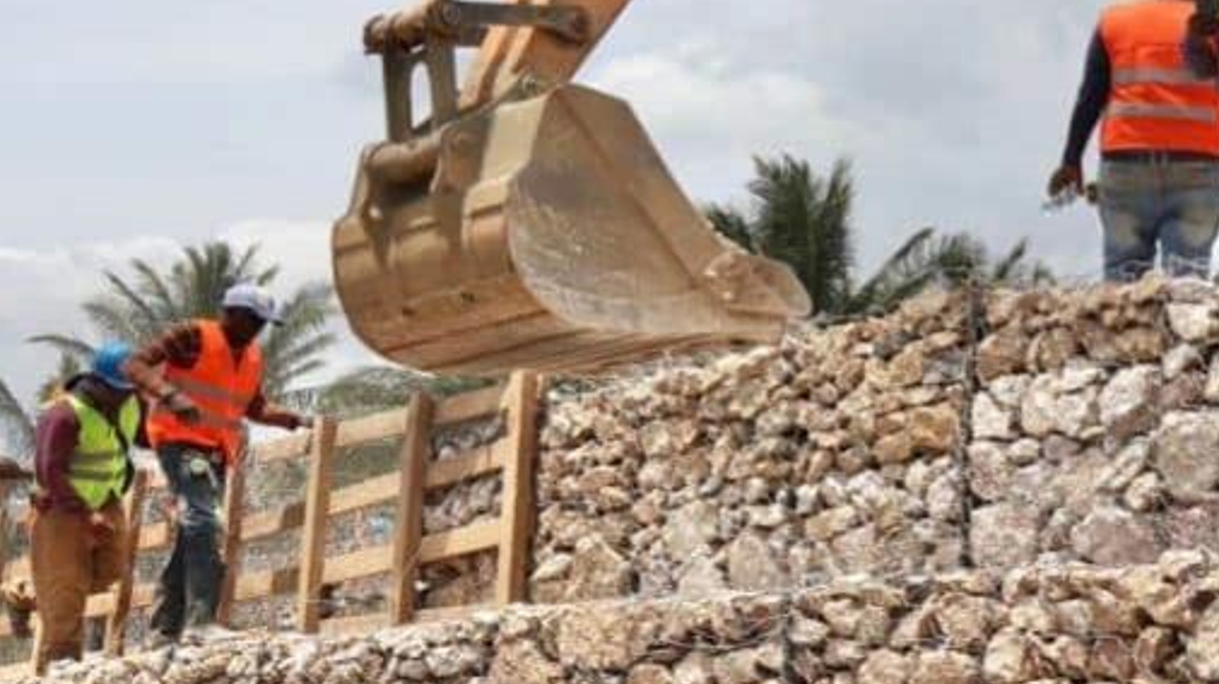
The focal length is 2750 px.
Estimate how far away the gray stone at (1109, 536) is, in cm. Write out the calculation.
Endpoints: (1068, 536), (1157, 536)
Actual size ≈ 28.0 cm
Apparent size = 1157 - 1068 = 89 px
Depth = focal length · actual size / apparent size = 2750 · 28.0 / 89 = 865.2 cm
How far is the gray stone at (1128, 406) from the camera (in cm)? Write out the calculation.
Endpoints: (1127, 367), (1127, 437)
Actual size ≈ 22.3 cm
Apparent size = 437 - 367 = 70 px
Depth = focal length · actual size / apparent size = 2750 · 22.3 / 70 = 876.1 cm
